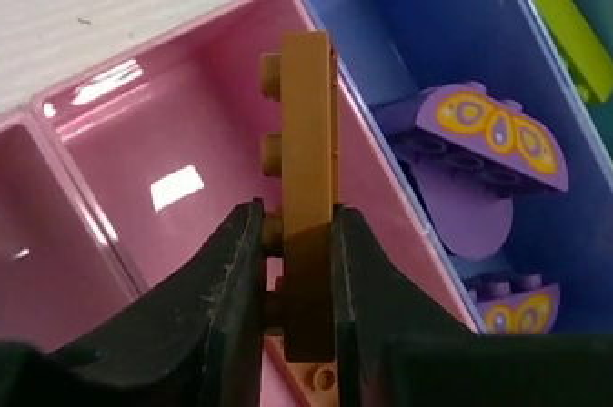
Q: lateral offset of the narrow pink tray seen at column 162, row 126 from the end effector's fingertips. (in inches) 1.9 left
How much reach is still needed along the approach axis to get level with the narrow pink tray seen at column 162, row 126, in inches? Leave out the unit. 2.8
